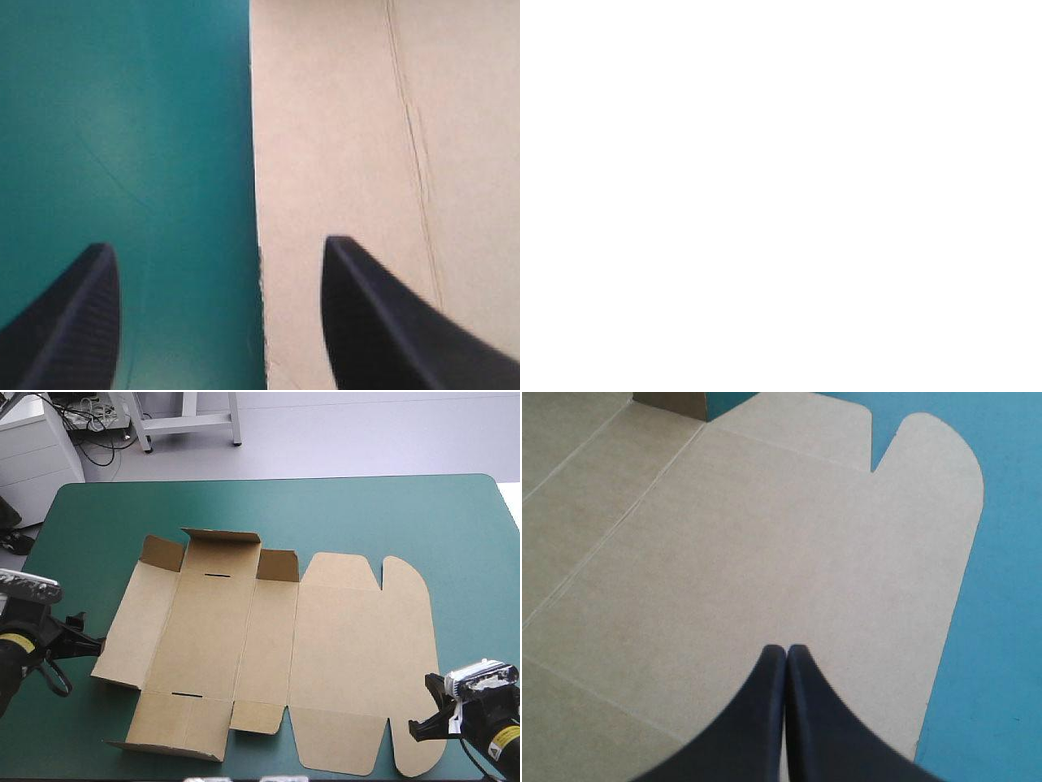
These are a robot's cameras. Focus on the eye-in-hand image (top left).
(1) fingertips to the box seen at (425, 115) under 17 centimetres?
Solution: no
